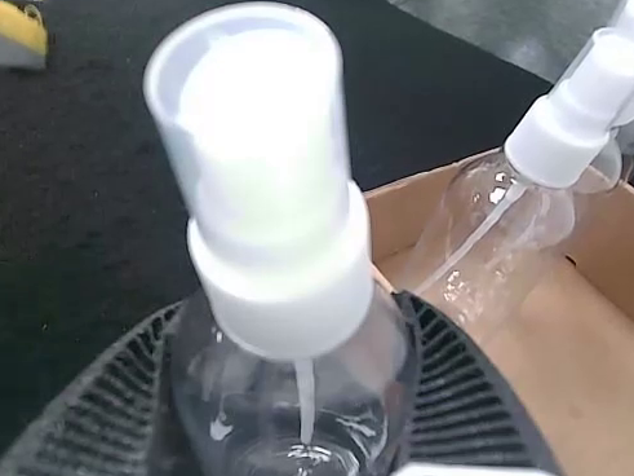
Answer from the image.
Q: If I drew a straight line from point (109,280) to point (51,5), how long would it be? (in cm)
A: Around 21.8 centimetres
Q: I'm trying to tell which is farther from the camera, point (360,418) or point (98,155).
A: Point (98,155)
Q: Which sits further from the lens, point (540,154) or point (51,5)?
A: Point (51,5)
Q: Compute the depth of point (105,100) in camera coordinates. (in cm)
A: Around 30.8 centimetres
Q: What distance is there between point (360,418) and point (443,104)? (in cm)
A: Around 30.1 centimetres
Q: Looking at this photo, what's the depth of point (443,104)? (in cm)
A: Around 37.1 centimetres
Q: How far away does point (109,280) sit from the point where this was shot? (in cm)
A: Around 23.6 centimetres
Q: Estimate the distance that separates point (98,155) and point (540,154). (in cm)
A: Around 20.3 centimetres
